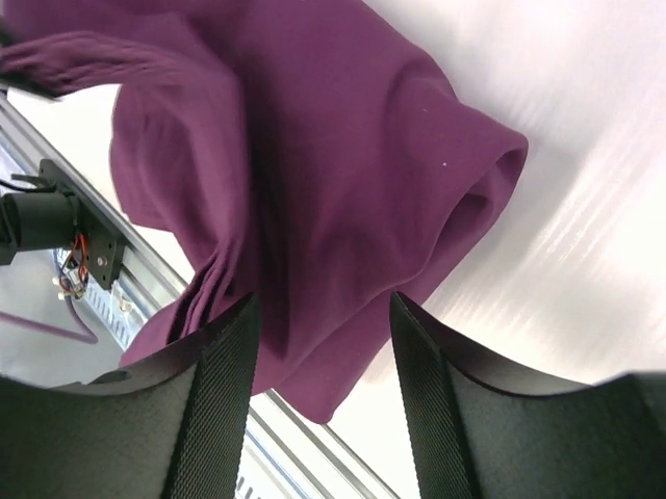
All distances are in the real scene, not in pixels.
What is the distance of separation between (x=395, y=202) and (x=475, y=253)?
0.069m

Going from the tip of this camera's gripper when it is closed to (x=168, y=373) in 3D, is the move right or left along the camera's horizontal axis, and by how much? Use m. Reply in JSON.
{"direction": "left", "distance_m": 0.029}

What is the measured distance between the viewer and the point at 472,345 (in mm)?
95

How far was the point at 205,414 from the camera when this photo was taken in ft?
0.269

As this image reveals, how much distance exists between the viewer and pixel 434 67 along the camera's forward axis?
16.7cm

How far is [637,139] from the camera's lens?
15.7 centimetres

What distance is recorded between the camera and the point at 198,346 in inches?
3.67

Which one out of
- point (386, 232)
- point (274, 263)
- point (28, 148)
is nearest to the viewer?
point (386, 232)

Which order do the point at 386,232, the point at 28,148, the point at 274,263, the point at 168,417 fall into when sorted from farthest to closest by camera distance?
the point at 28,148, the point at 274,263, the point at 386,232, the point at 168,417

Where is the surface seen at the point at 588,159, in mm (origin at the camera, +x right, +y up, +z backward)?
(109, 37, -167)

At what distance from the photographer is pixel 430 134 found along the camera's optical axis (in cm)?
14.8

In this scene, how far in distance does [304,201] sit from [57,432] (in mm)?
138

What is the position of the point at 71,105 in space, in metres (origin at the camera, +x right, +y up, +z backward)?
(-0.293, 0.162, -0.453)

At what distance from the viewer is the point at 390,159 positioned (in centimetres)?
15.6

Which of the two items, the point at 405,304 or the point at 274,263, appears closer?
the point at 405,304

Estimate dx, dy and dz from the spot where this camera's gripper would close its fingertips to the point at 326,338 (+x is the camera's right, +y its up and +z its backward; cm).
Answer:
(0.0, -2.4, -4.7)

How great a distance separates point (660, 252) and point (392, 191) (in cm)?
10.9

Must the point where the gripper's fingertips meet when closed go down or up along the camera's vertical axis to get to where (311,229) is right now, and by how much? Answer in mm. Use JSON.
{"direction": "up", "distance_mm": 28}

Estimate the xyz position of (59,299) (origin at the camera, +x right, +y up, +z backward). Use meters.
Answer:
(-0.360, -0.070, -0.534)

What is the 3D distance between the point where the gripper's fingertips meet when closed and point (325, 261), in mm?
25

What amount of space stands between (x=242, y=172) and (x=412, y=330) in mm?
90

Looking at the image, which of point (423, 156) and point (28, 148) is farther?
point (28, 148)

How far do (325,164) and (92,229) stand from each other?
0.369m

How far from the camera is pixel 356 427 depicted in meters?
0.260

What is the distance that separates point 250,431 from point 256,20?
0.960 ft

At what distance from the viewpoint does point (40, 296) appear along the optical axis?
574 millimetres
